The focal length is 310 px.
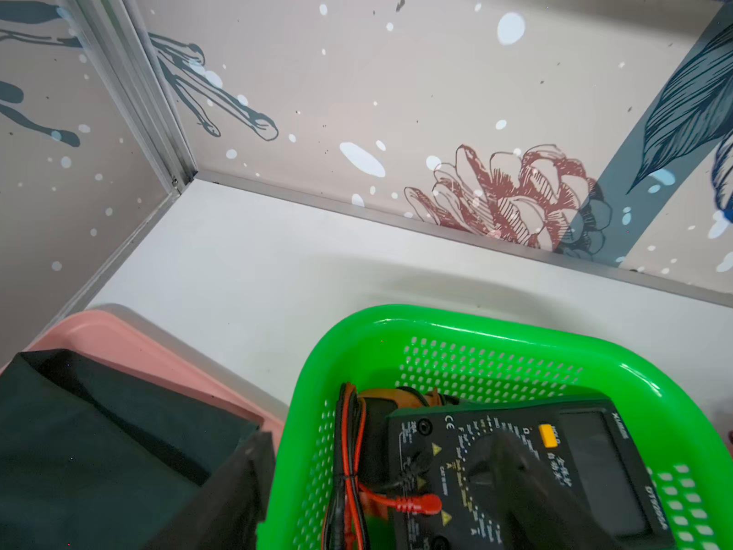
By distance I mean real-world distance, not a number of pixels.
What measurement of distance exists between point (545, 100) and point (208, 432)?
421 mm

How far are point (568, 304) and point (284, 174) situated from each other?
0.40 m

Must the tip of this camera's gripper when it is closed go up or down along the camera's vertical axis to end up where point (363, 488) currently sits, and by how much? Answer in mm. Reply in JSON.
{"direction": "down", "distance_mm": 66}

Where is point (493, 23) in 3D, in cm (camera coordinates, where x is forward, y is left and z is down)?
(26.8, -11.4, -21.2)

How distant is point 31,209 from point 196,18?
9.66 inches

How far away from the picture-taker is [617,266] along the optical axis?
16.14 inches

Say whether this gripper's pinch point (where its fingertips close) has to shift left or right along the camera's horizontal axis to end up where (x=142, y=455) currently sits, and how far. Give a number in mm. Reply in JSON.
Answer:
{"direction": "left", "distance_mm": 169}

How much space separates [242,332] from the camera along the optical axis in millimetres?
313

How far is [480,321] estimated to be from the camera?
0.22m

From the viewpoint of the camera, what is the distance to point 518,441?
8.4cm

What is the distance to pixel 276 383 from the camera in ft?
0.94

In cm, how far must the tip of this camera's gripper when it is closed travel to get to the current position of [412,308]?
13.3

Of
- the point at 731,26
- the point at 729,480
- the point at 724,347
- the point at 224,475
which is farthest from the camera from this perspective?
the point at 724,347

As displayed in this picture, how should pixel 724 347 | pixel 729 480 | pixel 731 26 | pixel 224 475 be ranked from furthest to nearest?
1. pixel 724 347
2. pixel 731 26
3. pixel 729 480
4. pixel 224 475

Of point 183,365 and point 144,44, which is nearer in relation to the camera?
point 183,365

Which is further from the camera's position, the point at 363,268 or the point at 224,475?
the point at 363,268

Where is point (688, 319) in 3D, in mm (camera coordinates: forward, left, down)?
(343, -377, 49)

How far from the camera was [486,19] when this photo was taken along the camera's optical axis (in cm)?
26.8

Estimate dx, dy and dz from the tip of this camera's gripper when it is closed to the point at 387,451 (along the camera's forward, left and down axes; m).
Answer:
(0.092, -0.008, 0.051)

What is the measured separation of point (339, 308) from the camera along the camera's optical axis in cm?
33.2

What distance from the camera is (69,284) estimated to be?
0.37 meters

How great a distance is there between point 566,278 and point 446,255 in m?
0.15

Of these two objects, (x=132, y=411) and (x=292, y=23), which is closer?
(x=132, y=411)

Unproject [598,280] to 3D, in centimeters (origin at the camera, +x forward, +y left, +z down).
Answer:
(36.9, -28.8, 0.6)

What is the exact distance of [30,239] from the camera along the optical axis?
0.33 m

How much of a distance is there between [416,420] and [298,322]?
165 mm

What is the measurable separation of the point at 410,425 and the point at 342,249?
0.22 metres
